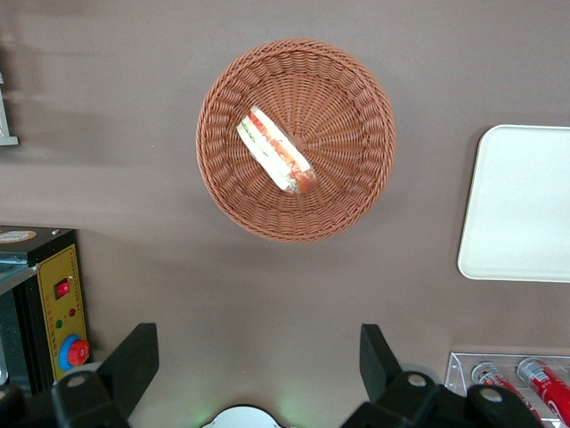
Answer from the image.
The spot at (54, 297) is 84 millimeters above the table.
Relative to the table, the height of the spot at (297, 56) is 43 millimeters.
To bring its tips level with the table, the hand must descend 426 millimeters.
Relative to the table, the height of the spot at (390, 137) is 57 millimeters.
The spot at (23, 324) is 140 millimeters above the table.
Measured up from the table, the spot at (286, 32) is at 0 millimeters.
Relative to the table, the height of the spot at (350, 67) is 58 millimeters.
